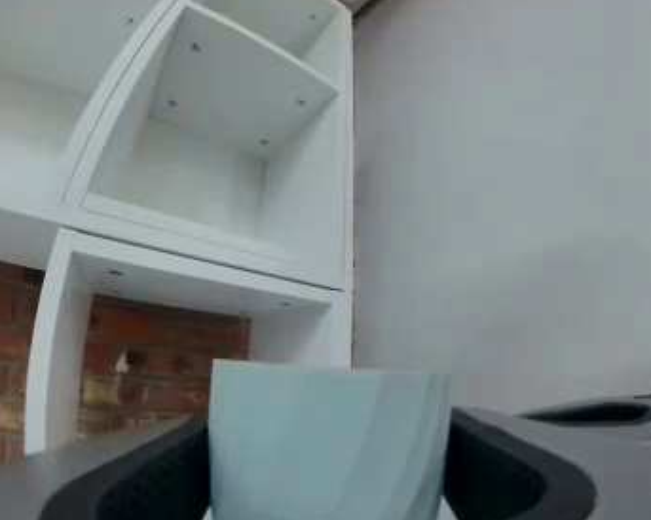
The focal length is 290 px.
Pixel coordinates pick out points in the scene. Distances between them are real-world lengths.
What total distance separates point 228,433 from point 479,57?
91.5cm

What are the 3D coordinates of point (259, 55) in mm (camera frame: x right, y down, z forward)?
(-95, -291, 360)

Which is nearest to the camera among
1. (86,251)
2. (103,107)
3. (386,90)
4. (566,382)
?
(86,251)

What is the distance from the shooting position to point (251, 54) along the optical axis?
35.6 cm

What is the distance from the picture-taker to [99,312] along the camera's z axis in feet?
1.30

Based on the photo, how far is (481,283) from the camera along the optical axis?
51.6cm

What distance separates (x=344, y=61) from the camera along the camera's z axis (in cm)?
45.6

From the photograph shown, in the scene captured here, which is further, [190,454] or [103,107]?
[103,107]

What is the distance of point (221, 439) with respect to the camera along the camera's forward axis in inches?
2.47

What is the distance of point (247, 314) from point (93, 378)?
0.913ft

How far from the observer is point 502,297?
1.565 feet

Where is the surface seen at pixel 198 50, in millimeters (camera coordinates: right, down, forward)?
(-179, -298, 341)

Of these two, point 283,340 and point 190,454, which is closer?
point 190,454

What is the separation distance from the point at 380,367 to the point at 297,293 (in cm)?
45.8

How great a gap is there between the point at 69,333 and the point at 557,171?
0.73m

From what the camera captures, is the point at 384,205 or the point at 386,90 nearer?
the point at 384,205

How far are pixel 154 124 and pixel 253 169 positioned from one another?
0.21 meters

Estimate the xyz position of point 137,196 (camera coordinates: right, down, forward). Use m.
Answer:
(-0.302, -0.106, 0.415)

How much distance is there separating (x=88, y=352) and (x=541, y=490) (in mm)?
548

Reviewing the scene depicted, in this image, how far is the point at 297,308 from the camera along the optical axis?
1.135 feet

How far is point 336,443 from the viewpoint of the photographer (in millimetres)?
52

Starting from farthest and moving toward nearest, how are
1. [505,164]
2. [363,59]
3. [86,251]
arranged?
1. [363,59]
2. [505,164]
3. [86,251]

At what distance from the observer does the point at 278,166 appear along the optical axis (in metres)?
0.53
